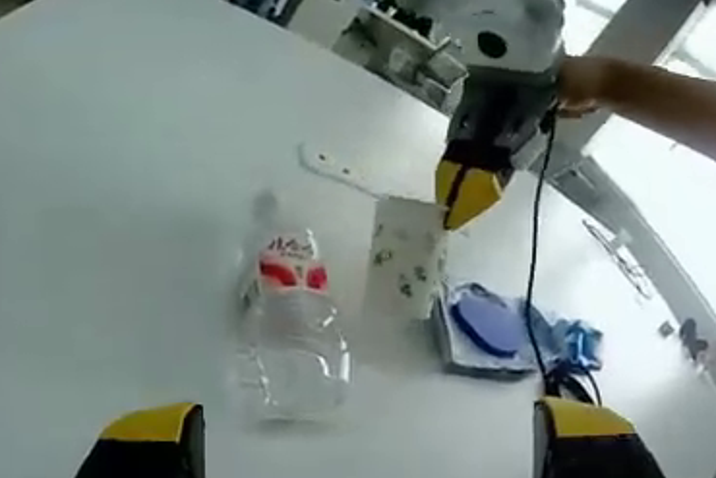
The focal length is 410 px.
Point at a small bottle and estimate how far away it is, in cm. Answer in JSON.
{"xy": [291, 366], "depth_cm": 21.6}
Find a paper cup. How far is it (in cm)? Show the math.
Pixel: (407, 237)
Opposite edges: (399, 316), (414, 201)
Apparent span = √((414 - 399)² + (316 - 201)²) = 116 px
Real span ≈ 8.1 cm
Depth = focal length × real span / apparent span = 410 × 8.1 / 116 = 28.6 cm
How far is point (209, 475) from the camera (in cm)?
17.1
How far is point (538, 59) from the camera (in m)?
0.255
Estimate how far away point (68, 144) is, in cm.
26.1
